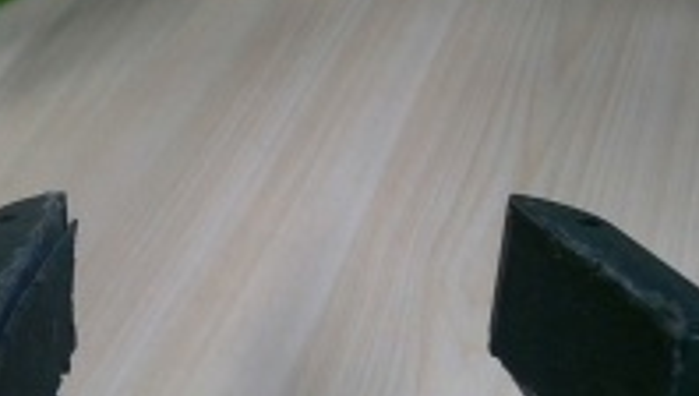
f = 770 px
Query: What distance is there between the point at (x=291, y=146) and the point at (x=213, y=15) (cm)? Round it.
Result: Looks like 6 cm.
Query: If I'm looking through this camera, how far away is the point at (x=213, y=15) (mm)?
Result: Looks like 250 mm.
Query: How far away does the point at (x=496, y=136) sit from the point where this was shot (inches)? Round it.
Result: Roughly 10 in from the viewpoint.
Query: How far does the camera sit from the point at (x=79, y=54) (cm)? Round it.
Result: 23 cm.
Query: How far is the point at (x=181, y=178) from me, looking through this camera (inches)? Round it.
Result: 8 in.
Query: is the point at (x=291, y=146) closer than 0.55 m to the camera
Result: Yes.
